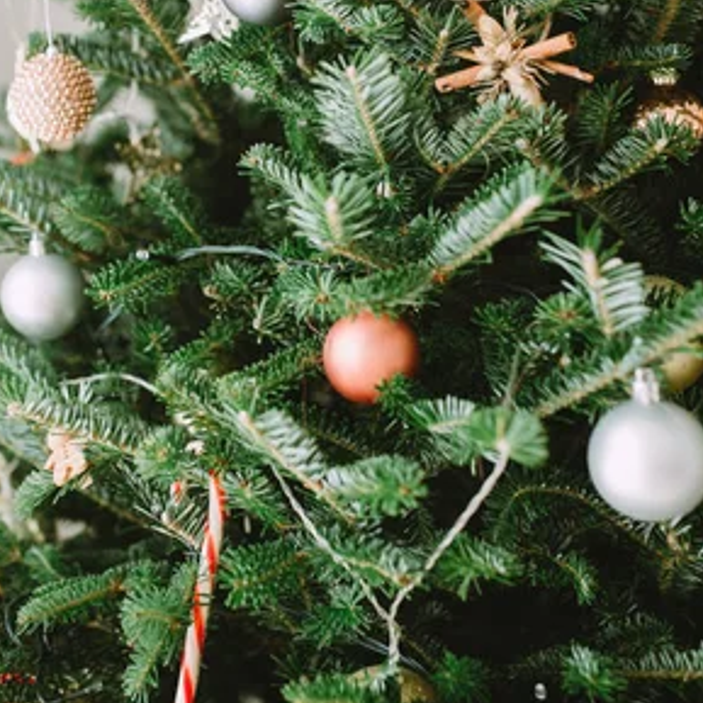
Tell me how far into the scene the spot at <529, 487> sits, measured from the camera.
739 mm
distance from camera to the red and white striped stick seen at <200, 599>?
772 mm
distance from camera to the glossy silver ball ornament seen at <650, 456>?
657 mm
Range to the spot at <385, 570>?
691 mm
